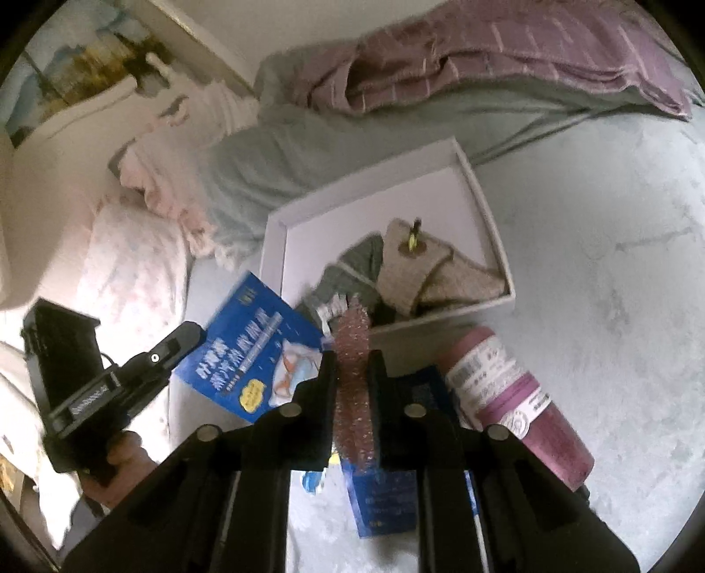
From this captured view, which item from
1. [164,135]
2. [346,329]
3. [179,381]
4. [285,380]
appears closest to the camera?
[346,329]

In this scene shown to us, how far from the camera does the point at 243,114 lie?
31.49 inches

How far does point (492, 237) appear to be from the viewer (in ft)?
0.69

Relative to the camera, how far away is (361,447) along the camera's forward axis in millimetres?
103

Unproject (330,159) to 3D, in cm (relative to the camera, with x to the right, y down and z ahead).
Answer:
(-2.5, -16.7, 31.7)

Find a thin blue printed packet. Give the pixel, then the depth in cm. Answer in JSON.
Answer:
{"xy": [256, 357], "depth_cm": 19.0}

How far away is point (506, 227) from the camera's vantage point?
0.740ft

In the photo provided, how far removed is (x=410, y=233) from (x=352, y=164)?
14.3 cm

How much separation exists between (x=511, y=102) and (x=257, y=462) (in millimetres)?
361

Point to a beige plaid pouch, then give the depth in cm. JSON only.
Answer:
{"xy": [423, 273], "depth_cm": 20.5}

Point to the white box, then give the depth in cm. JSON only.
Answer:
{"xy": [485, 212], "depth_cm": 20.4}

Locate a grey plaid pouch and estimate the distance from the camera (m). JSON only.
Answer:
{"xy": [357, 260], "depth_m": 0.240}

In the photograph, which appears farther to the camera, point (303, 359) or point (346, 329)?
point (303, 359)

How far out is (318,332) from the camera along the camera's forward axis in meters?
0.22

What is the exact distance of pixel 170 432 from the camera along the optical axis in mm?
391

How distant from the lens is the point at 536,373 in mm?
160

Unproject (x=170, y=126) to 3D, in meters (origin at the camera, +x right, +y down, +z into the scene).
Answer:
(-0.568, -0.520, 0.598)

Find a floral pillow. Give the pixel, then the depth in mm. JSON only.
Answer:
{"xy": [128, 273], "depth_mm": 488}

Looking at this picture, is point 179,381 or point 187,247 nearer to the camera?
point 179,381

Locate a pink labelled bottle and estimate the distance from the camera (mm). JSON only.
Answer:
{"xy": [516, 397], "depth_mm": 127}

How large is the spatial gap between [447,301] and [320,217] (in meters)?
0.23

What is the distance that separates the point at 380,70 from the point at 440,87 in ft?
0.37

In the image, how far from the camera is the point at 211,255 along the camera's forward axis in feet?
1.90
